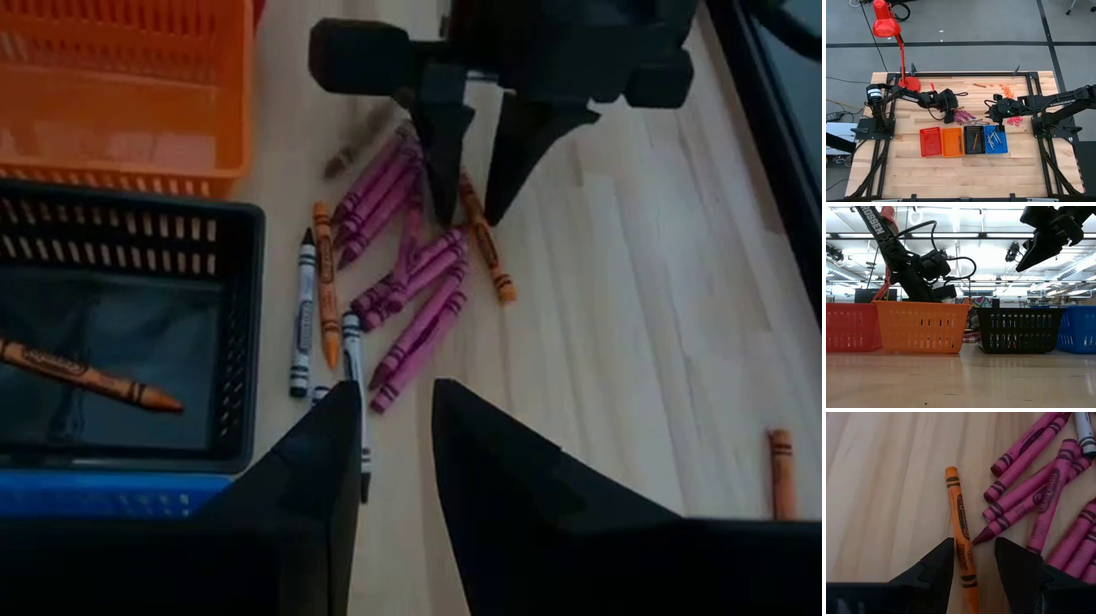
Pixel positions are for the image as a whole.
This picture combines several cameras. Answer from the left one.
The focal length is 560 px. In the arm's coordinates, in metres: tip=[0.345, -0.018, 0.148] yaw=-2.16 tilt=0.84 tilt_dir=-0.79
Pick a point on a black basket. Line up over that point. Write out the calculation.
Black basket: pixel (240, 326)
Where the gripper would land: (294, 503)
Error right in the picture ≈ -0.030 m
Error up in the picture ≈ 0.067 m
Picture right, in the arm's axes = (cos(yaw), sin(yaw)) = (cos(-2.16), sin(-2.16)) = (-0.556, -0.831)
Picture up, in the arm's axes = (-sin(yaw), cos(yaw)) = (0.831, -0.556)
Move = error right · picture right + error up · picture up = -0.030 · (-0.556, -0.831) + 0.067 · (0.831, -0.556) = (0.072, -0.012) m
Goal = tip + move = (0.345, -0.018) + (0.072, -0.012) = (0.417, -0.030) m
Length of the move = √(0.072² + (-0.012)²) = 0.073 m
Lined up to begin with (within 0.02 m)? 0.073 ≥ 0.02, so no
